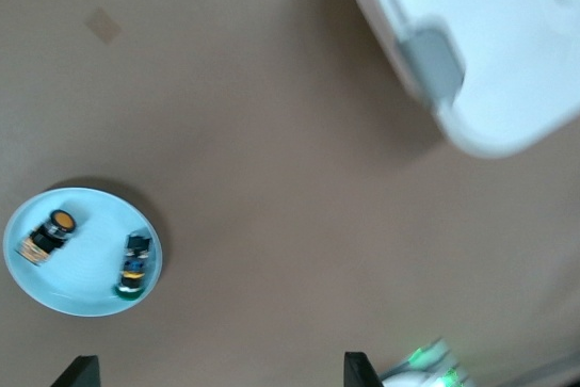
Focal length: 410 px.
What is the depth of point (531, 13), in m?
0.317
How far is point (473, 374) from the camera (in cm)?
69.5
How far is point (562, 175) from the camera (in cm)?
55.4
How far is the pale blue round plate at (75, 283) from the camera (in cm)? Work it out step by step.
Actual size ≈ 19.1 cm
Edge pixels: (3, 252), (161, 252)
Size in the image = 161 − 3 = 158 px
Depth = focal length × actual size / size in the image = 410 × 19.1 / 158 = 49.6 cm
